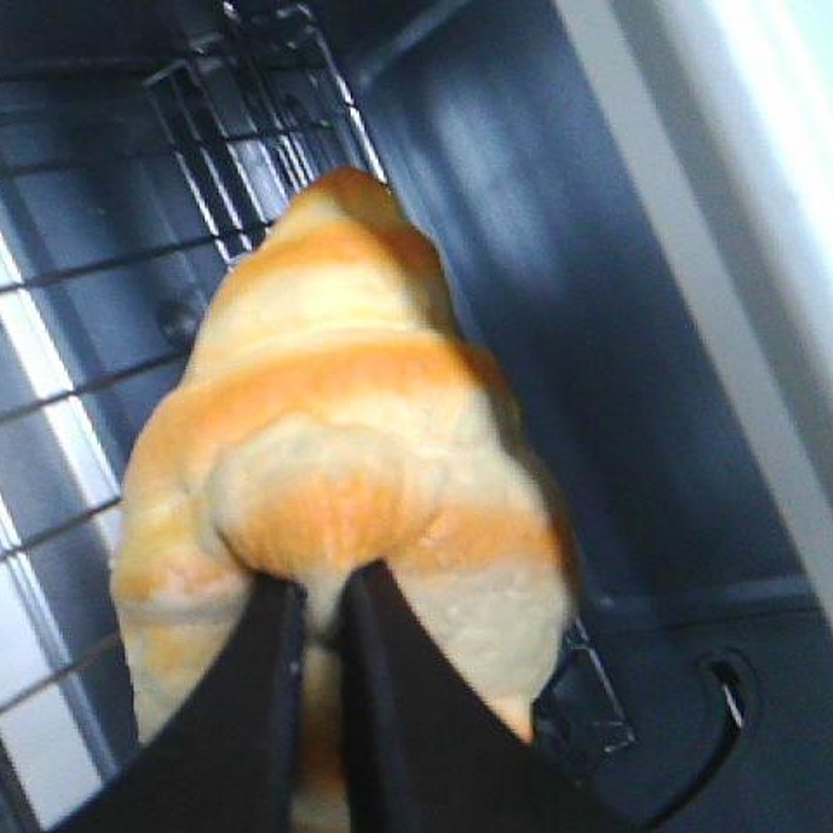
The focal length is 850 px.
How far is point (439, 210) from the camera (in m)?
0.32
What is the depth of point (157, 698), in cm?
12.0
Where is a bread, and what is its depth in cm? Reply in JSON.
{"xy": [335, 434], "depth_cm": 11.5}
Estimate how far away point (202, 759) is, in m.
0.07
